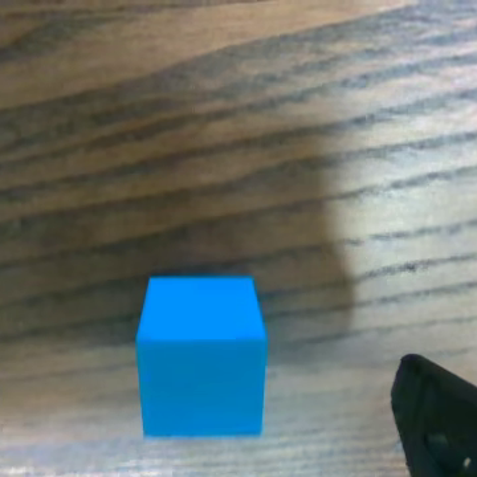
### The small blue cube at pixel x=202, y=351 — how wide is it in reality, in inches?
1.0 in

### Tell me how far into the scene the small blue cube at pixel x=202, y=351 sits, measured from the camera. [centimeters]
8.4 cm

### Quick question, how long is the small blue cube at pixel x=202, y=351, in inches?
1.4 in

